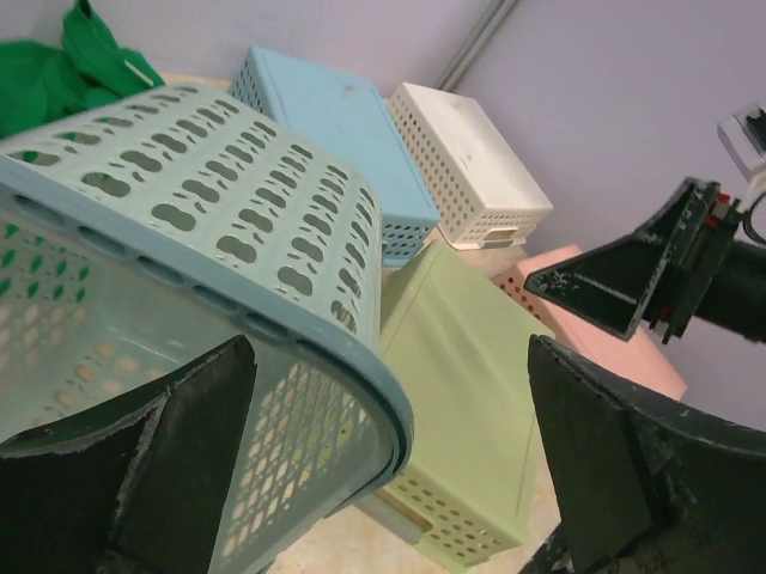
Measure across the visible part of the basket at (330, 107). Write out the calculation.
Real size: about 30.8 cm
Edge pixels: (267, 50), (429, 231)
Size in the image = sqrt((429 - 267)^2 + (231 - 50)^2) = 243 px
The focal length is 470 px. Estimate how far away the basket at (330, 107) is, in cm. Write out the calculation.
Depth = focal length * real size / size in the image = 470 * 30.8 / 243 = 59.6 cm
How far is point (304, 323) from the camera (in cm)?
13.1
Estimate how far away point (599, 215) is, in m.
0.770
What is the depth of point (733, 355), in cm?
67.2
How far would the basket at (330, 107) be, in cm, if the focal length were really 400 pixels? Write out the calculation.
Depth = focal length * real size / size in the image = 400 * 30.8 / 243 = 50.7 cm
